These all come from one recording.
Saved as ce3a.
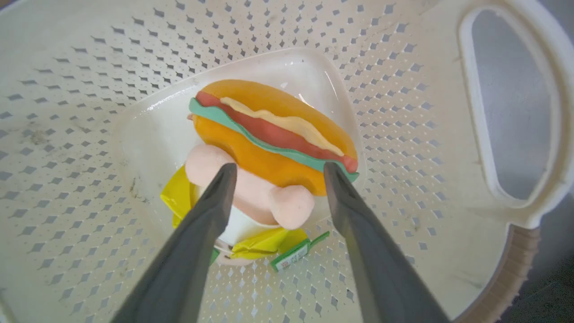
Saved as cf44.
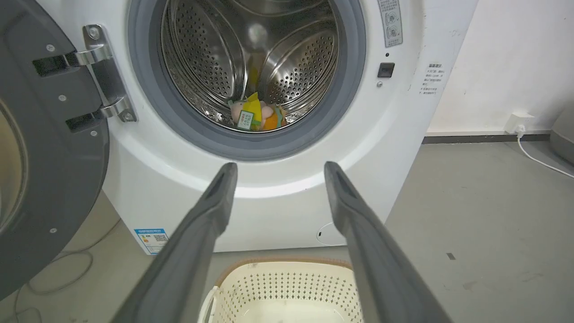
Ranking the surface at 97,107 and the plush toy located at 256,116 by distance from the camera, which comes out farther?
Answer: The plush toy located at 256,116
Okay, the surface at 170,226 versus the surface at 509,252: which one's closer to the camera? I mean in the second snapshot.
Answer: The surface at 170,226
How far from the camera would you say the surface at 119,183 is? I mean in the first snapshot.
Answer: 229 mm
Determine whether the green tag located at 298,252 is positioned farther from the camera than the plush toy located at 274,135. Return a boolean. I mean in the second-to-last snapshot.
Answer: True
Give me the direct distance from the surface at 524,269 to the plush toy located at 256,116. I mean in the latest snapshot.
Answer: 812 mm
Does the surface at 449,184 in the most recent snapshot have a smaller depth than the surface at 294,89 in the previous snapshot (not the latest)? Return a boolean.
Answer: False
